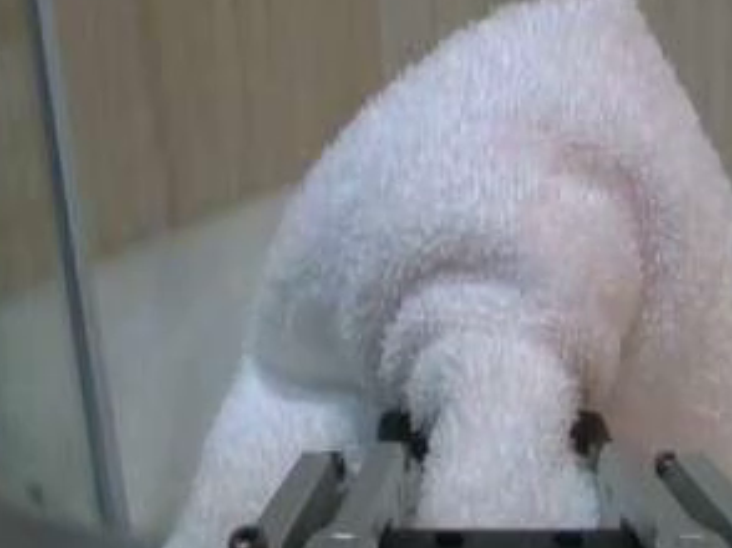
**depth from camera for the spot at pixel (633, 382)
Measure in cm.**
Around 18.8 centimeters.

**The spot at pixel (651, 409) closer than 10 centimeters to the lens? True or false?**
false

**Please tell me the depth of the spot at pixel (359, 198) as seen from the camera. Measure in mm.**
Around 193 millimeters.

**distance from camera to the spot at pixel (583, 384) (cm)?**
Somewhere near 17.9 centimeters.

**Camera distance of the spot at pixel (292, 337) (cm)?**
The camera is 20.0 centimeters from the spot at pixel (292, 337).

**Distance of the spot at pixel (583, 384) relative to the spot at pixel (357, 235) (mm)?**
About 58 millimeters apart.

